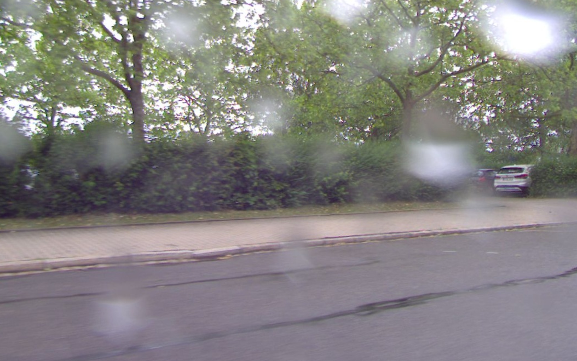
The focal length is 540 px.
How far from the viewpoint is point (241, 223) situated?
12.6 meters

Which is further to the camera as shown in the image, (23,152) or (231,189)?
(231,189)

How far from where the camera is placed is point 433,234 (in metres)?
12.6

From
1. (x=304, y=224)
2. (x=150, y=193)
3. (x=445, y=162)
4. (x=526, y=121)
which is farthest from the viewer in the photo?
(x=526, y=121)

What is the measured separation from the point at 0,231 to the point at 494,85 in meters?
23.7

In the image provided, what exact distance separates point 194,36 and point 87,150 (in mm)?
3861

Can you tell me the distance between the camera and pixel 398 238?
38.8ft

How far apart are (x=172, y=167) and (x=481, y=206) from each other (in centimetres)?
1032

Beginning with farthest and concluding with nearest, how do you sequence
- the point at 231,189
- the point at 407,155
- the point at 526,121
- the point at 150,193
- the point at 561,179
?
the point at 526,121 → the point at 561,179 → the point at 407,155 → the point at 231,189 → the point at 150,193

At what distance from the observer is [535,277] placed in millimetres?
7695

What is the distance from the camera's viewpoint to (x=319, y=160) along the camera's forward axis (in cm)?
1680

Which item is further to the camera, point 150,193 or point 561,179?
point 561,179

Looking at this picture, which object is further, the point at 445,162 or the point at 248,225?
the point at 445,162

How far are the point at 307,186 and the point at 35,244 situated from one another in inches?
361

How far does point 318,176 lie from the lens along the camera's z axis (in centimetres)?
1663

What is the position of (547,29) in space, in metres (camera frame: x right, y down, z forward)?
(8.14, -4.64, 18.02)

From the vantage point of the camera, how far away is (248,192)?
51.8 ft

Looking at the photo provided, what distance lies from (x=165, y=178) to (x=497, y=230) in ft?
26.9

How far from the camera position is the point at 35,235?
32.8 ft

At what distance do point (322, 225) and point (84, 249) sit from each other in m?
5.82

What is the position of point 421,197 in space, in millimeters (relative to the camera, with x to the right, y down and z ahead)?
(4621, 555, 19738)

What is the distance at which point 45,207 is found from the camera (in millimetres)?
12485

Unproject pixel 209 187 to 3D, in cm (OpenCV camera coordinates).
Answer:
(-212, 16, 1429)
